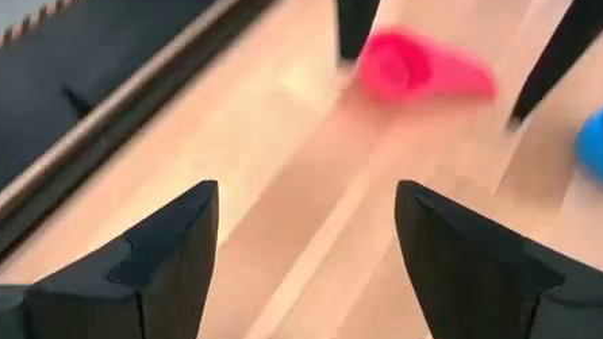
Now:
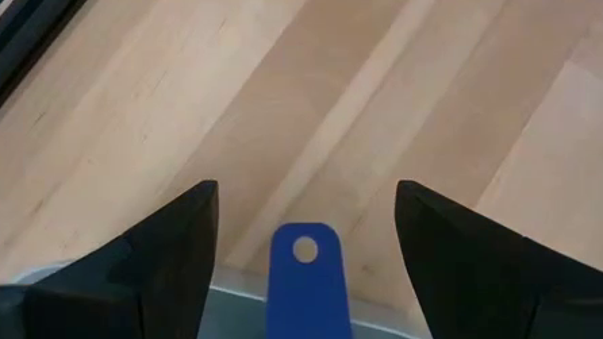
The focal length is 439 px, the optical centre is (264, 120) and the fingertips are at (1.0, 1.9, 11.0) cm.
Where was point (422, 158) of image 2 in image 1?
[356, 334]
